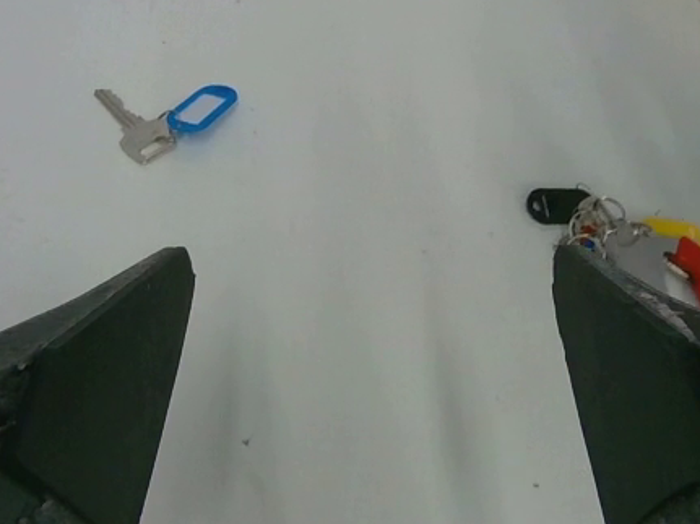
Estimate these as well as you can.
To line up with the black tag at (549, 205), the gripper must shift right.
Along the tool axis, the black tag at (549, 205) sits beyond the tool tip by 13.9 cm.
